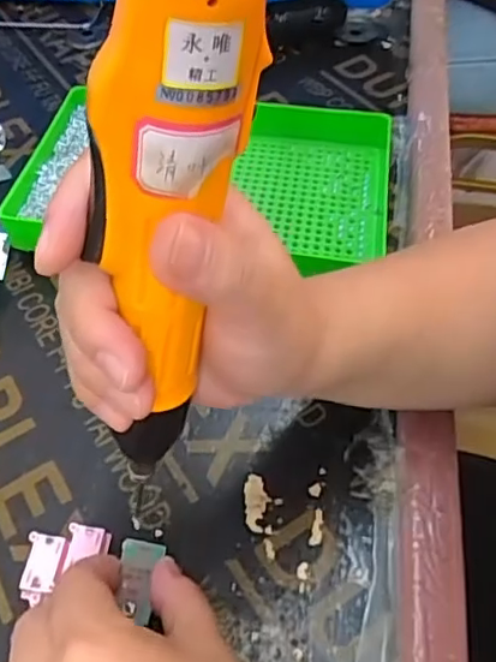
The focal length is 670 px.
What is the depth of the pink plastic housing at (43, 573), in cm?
31.1
